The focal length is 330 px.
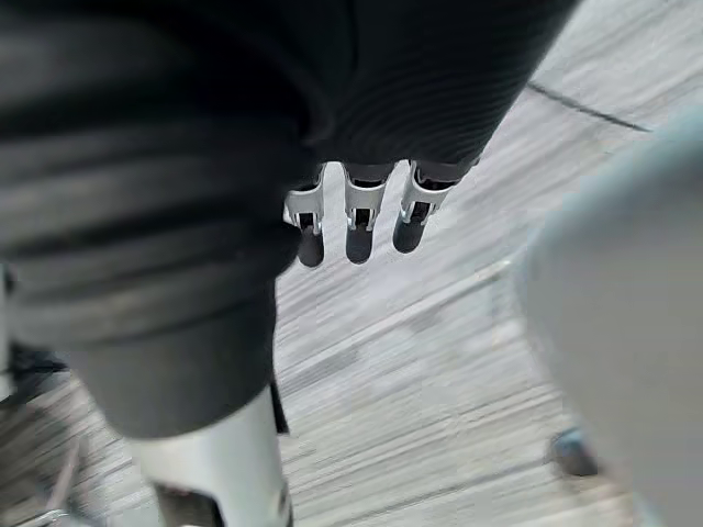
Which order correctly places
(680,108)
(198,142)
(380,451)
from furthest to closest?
(380,451)
(680,108)
(198,142)

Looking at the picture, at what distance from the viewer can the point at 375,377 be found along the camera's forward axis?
0.604 metres

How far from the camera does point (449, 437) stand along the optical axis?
547mm

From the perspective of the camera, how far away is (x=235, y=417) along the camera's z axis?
6.3 cm

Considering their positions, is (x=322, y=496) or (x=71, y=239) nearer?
(x=71, y=239)

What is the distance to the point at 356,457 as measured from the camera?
0.618 metres

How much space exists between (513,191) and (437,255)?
0.490 feet

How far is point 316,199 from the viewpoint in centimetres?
13.3

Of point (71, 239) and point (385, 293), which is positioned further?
point (385, 293)

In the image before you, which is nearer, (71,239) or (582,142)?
(71,239)

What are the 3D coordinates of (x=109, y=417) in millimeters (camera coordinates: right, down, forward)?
(-42, 25, 60)

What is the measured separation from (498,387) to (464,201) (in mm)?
300

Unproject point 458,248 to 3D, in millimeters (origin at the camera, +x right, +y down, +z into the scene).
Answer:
(193, -48, 547)

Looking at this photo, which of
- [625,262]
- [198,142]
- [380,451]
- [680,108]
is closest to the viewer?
[198,142]

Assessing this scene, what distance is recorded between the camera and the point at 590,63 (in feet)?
1.557

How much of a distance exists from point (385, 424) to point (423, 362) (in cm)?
13.5

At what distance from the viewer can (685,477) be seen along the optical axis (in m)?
0.202

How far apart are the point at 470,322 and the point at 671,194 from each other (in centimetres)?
37.5

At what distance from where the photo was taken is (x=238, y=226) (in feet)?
0.171

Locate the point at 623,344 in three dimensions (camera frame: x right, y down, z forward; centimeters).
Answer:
(17.8, 4.2, 20.8)

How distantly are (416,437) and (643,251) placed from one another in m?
0.479

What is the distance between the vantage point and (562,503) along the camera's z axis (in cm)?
47.7
